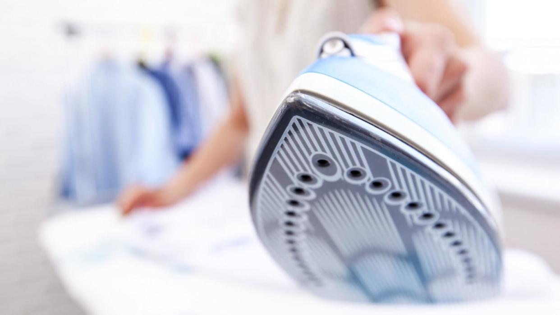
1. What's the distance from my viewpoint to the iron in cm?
26.7 centimetres.
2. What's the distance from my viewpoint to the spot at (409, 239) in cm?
31.5 centimetres.
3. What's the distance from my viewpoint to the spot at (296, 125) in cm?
24.0 centimetres.
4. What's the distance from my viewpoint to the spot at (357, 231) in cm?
31.7 centimetres.
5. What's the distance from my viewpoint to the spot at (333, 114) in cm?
23.3 centimetres.
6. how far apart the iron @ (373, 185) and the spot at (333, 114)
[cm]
5.8 centimetres.
